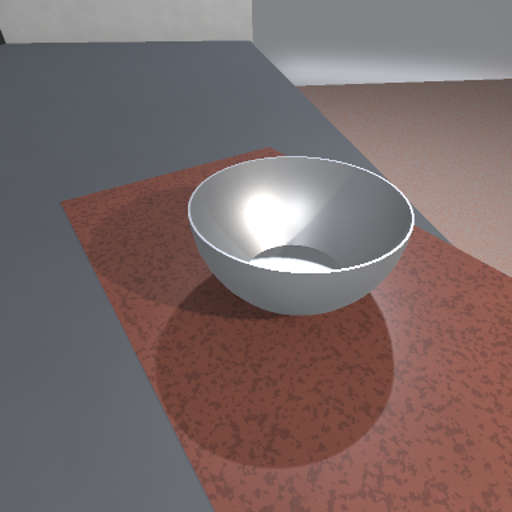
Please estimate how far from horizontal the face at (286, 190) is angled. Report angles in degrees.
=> 71
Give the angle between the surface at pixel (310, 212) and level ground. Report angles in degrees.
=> 56
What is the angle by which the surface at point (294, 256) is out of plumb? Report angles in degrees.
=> 90
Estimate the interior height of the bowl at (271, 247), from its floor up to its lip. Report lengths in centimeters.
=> 7.3
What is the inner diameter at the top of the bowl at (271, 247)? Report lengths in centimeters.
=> 15.8
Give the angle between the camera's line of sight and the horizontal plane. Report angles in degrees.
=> 39
